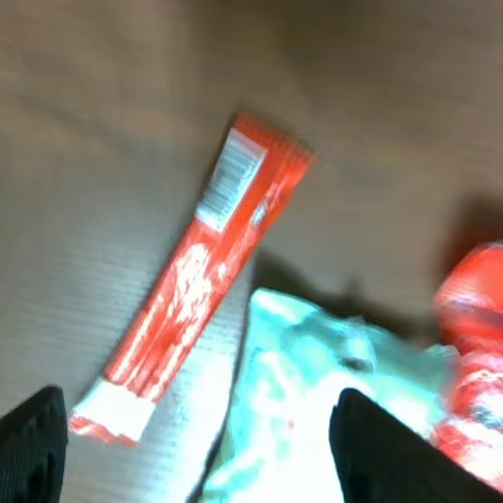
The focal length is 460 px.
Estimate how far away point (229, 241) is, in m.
0.185
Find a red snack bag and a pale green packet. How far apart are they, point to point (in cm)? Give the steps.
Red snack bag: at (264, 161), depth ≈ 17.8 cm
Pale green packet: at (313, 355), depth ≈ 17.3 cm
Difference in the image plane ≈ 7.7 cm
Depth difference = 17.8 - 17.3 = 0.5 cm
Straight-line distance = √(difference in the image plane² + depth difference²) = √(7.7² + 0.5²) = 7.7 cm
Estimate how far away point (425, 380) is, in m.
0.168
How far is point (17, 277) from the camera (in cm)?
20.1
